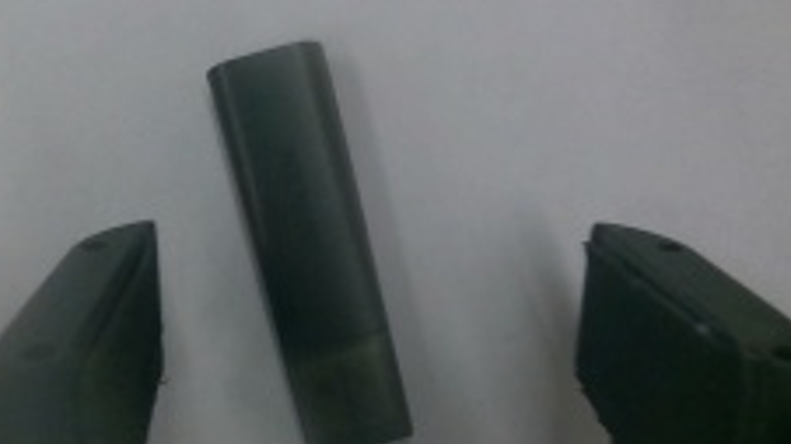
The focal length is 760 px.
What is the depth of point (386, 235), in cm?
12.1
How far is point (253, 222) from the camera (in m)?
0.12
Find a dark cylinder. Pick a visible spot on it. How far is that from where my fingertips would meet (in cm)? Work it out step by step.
Where the fingertips would meet: pixel (363, 270), depth: about 11.2 cm
Dark cylinder: pixel (306, 242), depth: about 11.5 cm
Forward = object depth - fingertip depth = 11.5 - 11.2 = 0.3 cm
Right of the fingertips: about -0.8 cm
Down from the fingertips: about -0.4 cm
Distance = sqrt(forward^2 + right^2 + down^2) = sqrt(0.3^2 + (-0.8)^2 + (-0.4)^2) = 0.9 cm
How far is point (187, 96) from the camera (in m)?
0.13
